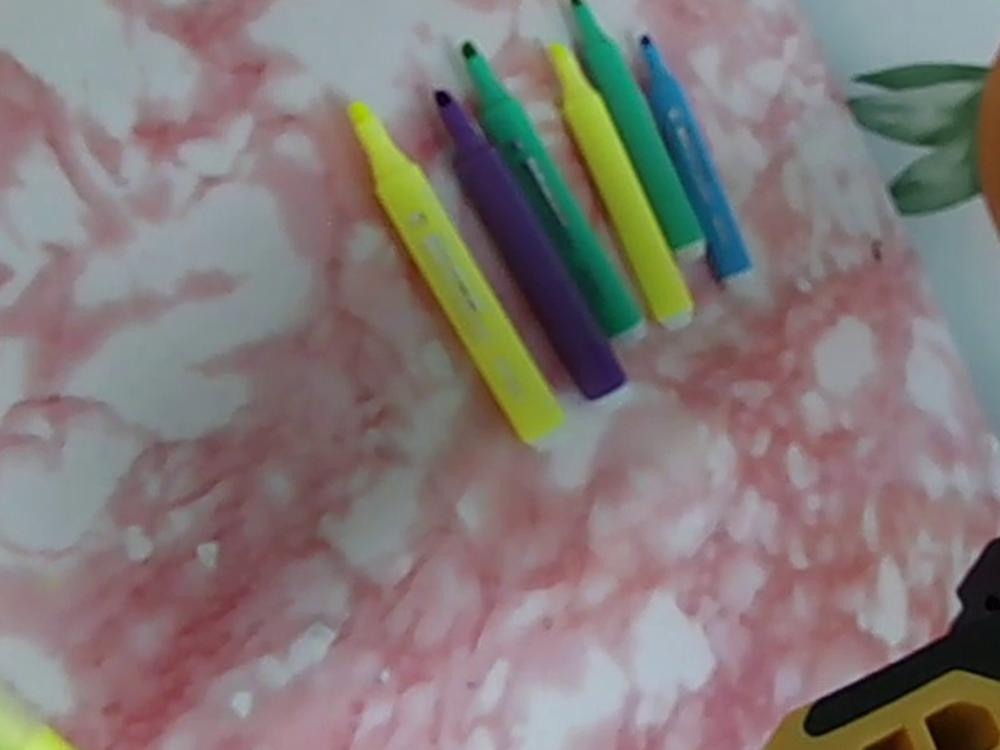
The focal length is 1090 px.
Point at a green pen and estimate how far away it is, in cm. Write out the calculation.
Location: (510, 129)
Opposite edges: (462, 48), (630, 334)
Size in pixels = √((630 − 462)² + (334 − 48)²) = 332 px
Actual size ≈ 11.8 cm
Depth = focal length × actual size / size in pixels = 1090 × 11.8 / 332 = 38.7 cm
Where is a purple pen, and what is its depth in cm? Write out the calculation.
Location: (502, 209)
Opposite edges: (437, 92), (608, 393)
Size in pixels = √((608 − 437)² + (393 − 92)²) = 346 px
Actual size ≈ 11.7 cm
Depth = focal length × actual size / size in pixels = 1090 × 11.7 / 346 = 36.9 cm
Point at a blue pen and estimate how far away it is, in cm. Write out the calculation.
Location: (731, 260)
Opposite edges: (647, 36), (735, 276)
Size in pixels = √((735 − 647)² + (276 − 36)²) = 256 px
Actual size ≈ 11.6 cm
Depth = focal length × actual size / size in pixels = 1090 × 11.6 / 256 = 49.4 cm
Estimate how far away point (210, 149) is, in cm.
28.4
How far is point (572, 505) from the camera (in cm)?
35.3
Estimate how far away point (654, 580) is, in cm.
37.3
